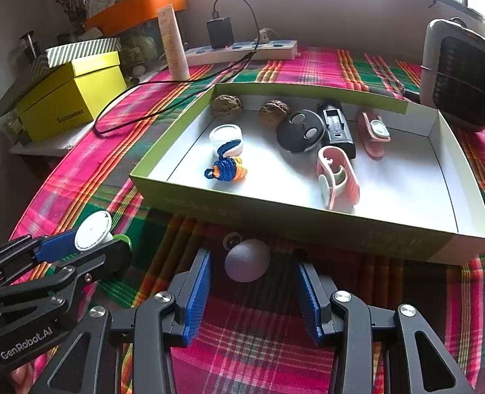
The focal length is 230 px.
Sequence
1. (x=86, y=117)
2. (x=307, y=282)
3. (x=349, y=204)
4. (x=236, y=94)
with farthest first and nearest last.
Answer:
1. (x=86, y=117)
2. (x=236, y=94)
3. (x=349, y=204)
4. (x=307, y=282)

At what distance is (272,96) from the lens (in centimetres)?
21.1

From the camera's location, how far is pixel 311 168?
0.17 metres

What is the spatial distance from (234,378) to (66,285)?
97 mm

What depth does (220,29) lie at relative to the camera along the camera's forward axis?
36.3 centimetres

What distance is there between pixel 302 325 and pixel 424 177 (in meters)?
0.15

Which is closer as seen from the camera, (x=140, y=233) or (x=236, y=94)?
(x=140, y=233)

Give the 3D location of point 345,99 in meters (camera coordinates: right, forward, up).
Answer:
(0.098, 0.186, 0.093)

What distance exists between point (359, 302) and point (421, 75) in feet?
0.93

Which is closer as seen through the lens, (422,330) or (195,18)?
(422,330)

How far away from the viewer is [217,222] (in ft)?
0.47

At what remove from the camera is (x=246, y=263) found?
10.9 centimetres

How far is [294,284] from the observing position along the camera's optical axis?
0.11 m

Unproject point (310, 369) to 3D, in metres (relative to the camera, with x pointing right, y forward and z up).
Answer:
(0.033, 0.084, -0.086)

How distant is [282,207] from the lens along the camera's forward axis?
0.353ft

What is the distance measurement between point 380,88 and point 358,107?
116 mm

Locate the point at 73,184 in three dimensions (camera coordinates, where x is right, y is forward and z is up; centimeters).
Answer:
(-20.4, 21.8, 1.5)

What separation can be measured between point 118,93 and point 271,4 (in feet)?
1.40

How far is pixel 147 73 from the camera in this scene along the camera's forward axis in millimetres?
468

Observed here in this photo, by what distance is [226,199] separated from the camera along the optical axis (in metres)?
0.12

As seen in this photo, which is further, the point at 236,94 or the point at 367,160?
the point at 236,94

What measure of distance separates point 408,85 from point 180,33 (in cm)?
58.7

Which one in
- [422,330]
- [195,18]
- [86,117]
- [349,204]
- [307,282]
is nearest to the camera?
[422,330]
